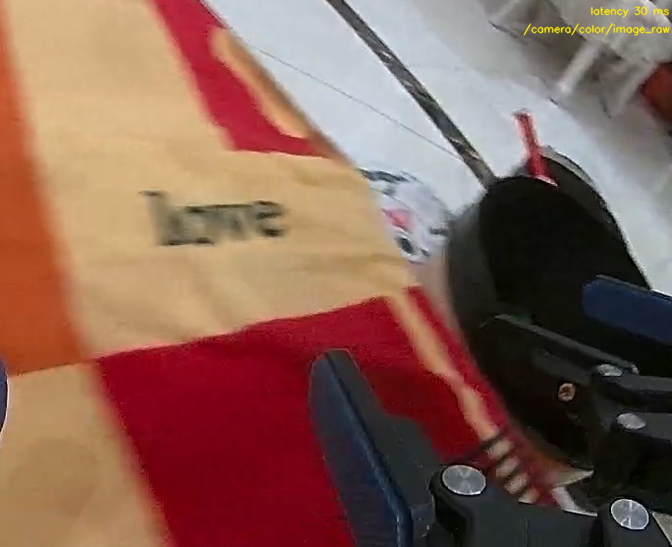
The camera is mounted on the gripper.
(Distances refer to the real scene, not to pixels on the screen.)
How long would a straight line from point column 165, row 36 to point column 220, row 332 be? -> 16.9 cm
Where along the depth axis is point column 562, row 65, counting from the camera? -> 227.1 cm
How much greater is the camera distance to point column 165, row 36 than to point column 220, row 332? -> 8.3 cm
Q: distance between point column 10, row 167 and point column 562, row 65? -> 246.9 cm
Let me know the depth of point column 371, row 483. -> 9.3 cm
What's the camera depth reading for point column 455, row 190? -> 130.2 cm
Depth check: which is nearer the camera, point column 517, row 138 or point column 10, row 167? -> point column 10, row 167
